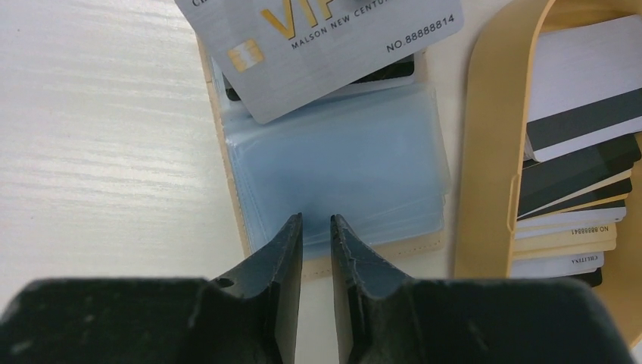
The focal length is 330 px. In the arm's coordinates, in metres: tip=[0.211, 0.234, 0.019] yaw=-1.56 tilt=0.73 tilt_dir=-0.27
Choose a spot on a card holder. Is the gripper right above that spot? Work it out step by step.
Card holder: pixel (333, 167)
Spot straight below the gripper: (314, 217)
Error right in the picture: about 0.009 m
Error up in the picture: about 0.023 m
Picture right, in the arm's axes = (cos(yaw), sin(yaw)) = (cos(-1.56), sin(-1.56)) = (0.011, -1.000)
Picture up, in the arm's axes = (-sin(yaw), cos(yaw)) = (1.000, 0.011)
Move = error right * picture right + error up * picture up = 0.009 * (0.011, -1.000) + 0.023 * (1.000, 0.011) = (0.023, -0.009) m
New position = tip + move = (0.211, 0.234) + (0.023, -0.009) = (0.234, 0.225) m
Distance to move = sqrt(0.023^2 + (-0.009)^2) = 0.025 m
Lined up (within 0.02 m)? 0.025 >= 0.02, so no
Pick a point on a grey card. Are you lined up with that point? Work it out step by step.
Grey card: pixel (341, 53)
Spot straight below the gripper: (314, 217)
Error right in the picture: about 0.005 m
Error up in the picture: about 0.068 m
Picture right, in the arm's axes = (cos(yaw), sin(yaw)) = (cos(-1.56), sin(-1.56)) = (0.011, -1.000)
Picture up, in the arm's axes = (-sin(yaw), cos(yaw)) = (1.000, 0.011)
Move = error right * picture right + error up * picture up = 0.005 * (0.011, -1.000) + 0.068 * (1.000, 0.011) = (0.068, -0.004) m
New position = tip + move = (0.211, 0.234) + (0.068, -0.004) = (0.279, 0.230) m
Distance to move = sqrt(0.068^2 + (-0.004)^2) = 0.068 m
Lined up (within 0.02 m)? 0.068 >= 0.02, so no
